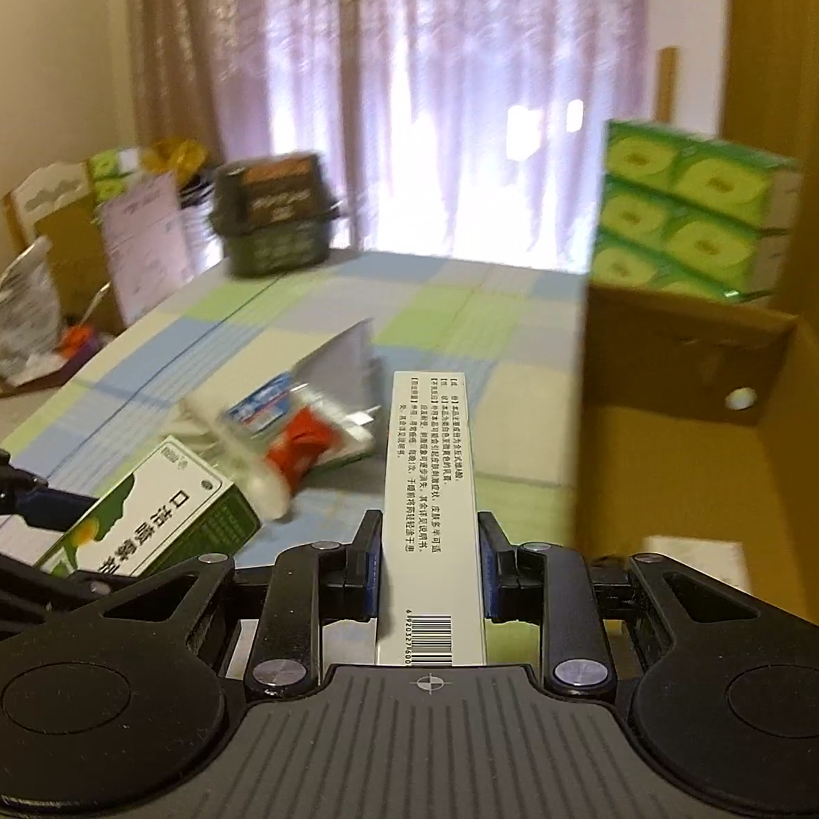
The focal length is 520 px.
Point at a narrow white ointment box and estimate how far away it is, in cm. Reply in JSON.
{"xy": [431, 502], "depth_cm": 12.9}
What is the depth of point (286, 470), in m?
0.396
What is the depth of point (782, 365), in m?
0.406
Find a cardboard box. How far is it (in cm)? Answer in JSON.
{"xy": [760, 475], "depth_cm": 40.0}
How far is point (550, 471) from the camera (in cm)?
42.0
